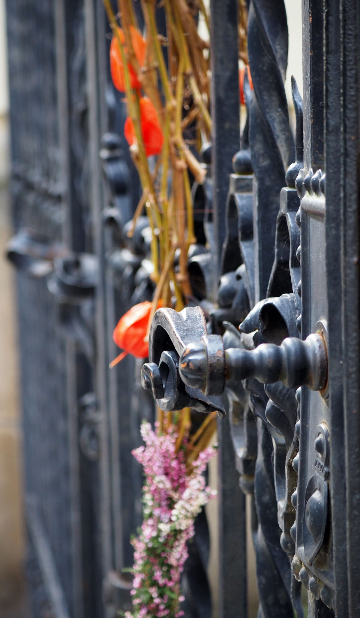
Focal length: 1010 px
[INFO] length (the orange physalis lantern seen at [119, 60]): 2.0 inches
[INFO] the orange physalis lantern seen at [119, 60] z-depth: 30.0 inches
